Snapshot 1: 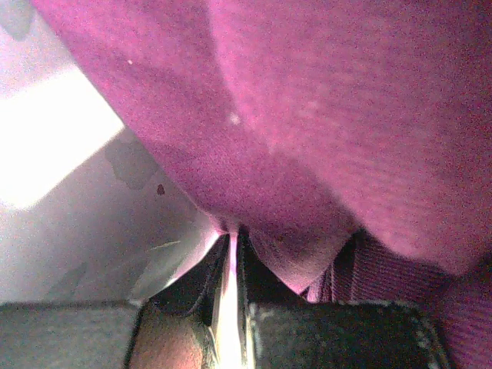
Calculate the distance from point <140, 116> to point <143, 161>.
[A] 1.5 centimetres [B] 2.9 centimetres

[A] 1.5 centimetres

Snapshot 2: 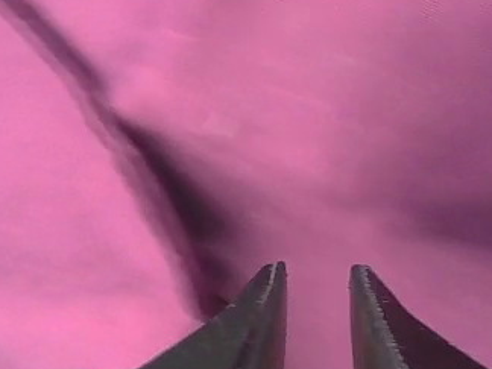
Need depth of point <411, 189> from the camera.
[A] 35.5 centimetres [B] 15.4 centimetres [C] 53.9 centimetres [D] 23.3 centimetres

[B] 15.4 centimetres

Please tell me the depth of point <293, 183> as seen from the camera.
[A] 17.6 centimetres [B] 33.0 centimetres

[A] 17.6 centimetres

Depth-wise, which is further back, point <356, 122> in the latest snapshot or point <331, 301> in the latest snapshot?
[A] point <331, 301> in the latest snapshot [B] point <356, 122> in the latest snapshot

[A] point <331, 301> in the latest snapshot

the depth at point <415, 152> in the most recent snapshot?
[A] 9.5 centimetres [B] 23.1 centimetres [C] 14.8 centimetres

[C] 14.8 centimetres

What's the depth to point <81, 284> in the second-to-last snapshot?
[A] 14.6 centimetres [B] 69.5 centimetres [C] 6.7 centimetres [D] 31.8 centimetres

[C] 6.7 centimetres

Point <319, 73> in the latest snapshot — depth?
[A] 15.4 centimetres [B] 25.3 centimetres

[A] 15.4 centimetres

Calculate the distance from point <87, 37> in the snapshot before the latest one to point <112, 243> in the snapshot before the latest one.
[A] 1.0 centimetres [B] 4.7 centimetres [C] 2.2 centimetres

[B] 4.7 centimetres

